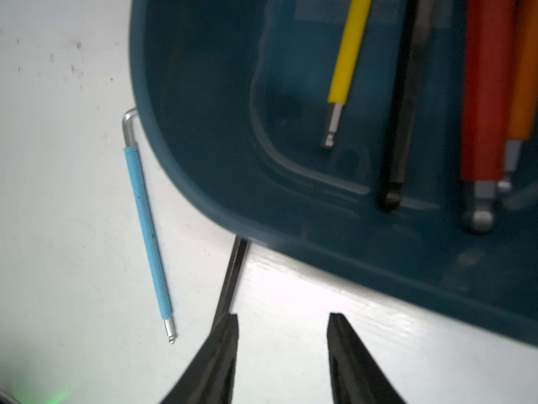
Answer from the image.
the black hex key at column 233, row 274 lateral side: left
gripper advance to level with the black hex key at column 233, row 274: 46 millimetres
